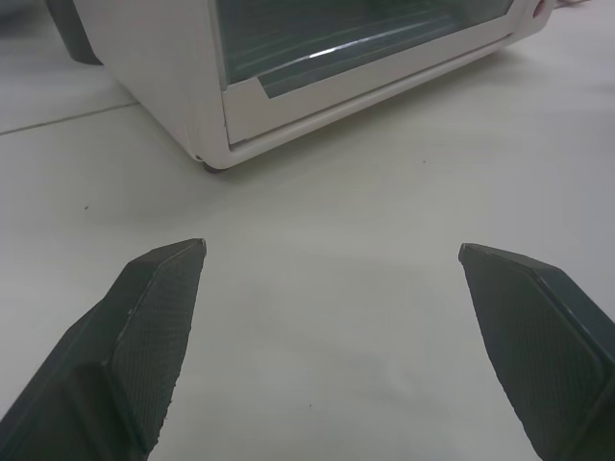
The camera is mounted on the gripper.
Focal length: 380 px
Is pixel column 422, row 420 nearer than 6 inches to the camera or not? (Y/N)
Y.
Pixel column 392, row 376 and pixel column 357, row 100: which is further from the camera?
pixel column 357, row 100
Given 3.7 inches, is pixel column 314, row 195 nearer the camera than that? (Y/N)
N.
